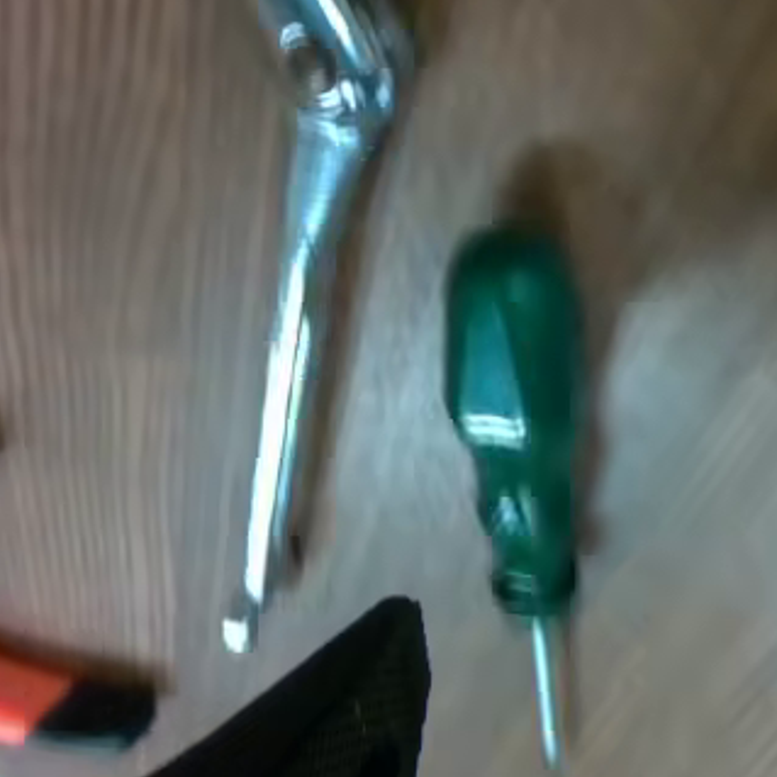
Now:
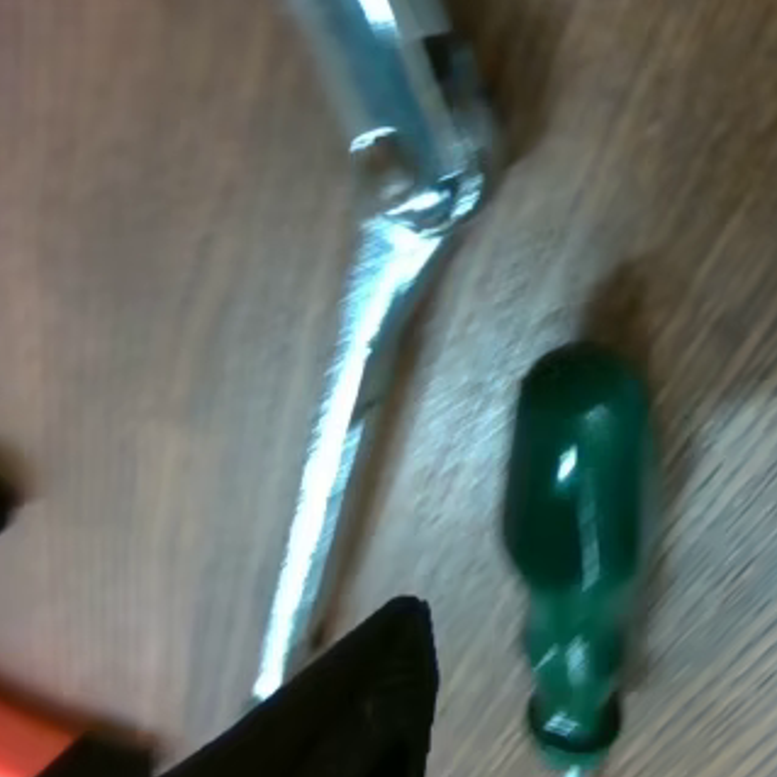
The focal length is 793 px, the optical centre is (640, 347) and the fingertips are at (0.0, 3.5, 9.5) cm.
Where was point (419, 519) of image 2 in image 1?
[377, 414]
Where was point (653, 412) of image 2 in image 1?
[575, 287]
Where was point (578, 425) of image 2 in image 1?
[504, 291]
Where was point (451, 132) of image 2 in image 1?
[359, 28]
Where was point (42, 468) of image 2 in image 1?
[18, 412]
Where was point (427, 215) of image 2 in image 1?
[347, 110]
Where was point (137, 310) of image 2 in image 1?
[94, 243]
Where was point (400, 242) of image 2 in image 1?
[326, 138]
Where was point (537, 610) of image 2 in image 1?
[487, 470]
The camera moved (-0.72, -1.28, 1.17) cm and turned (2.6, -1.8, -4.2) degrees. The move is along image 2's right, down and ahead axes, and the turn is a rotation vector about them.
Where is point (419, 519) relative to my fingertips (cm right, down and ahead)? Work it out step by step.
In image 1: (377, 414)
Lens distortion: small
Without the rotation = (377, 414) rotated by (-2.6, 1.8, 4.2) degrees = (398, 431)
Parallax in y = 431 − 519 = -88 px
Pixels from centre = 431 − 347 = 84 px
Depth = (focal length × move down − pixels from centre × move ahead) ÷ parallax = (793 × (-1.28) − 84 × 1.17) ÷ (-88) = (-1015.04 − 98.28) ÷ (-88) = -1113.32 ÷ (-88) = 12.7 cm
Right of the camera = (x − centre x) × depth ÷ focal length = (419 − 640) × 12.7 ÷ 793 = -3.5 cm
Down from the camera = (y − centre y) × depth ÷ focal length = (519 − 347) × 12.7 ÷ 793 = 2.8 cm
From the fingertips = (right, down, depth) − fingertips = (-3.5, 2.8, 12.7) − (0.0, 3.5, 9.5) = (-3.5, -0.7, 3.2) cm
Is that point where the fingertips would close? no
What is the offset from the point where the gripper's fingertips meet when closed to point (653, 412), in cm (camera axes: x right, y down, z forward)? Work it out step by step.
In image 1: (575, 287)
Lens distortion: small
Without the rotation = (575, 287) rotated by (-2.6, 1.8, 4.2) degrees = (603, 319)
Parallax in y = 319 − 412 = -93 px
Pixels from centre = 319 − 347 = -28 px
Depth = (focal length × move down − pixels from centre × move ahead) ÷ parallax = (793 × (-1.28) − (-28) × 1.17) ÷ (-93) = (-1015.04 − (-32.76)) ÷ (-93) = -982.28 ÷ (-93) = 10.6 cm
Right of the camera = (x − centre x) × depth ÷ focal length = (653 − 640) × 10.6 ÷ 793 = 0.2 cm
Down from the camera = (y − centre y) × depth ÷ focal length = (412 − 347) × 10.6 ÷ 793 = 0.9 cm
From the fingertips = (right, down, depth) − fingertips = (0.2, 0.9, 10.6) − (0.0, 3.5, 9.5) = (0.2, -2.6, 1.1) cm
Is that point where the fingertips would close? no
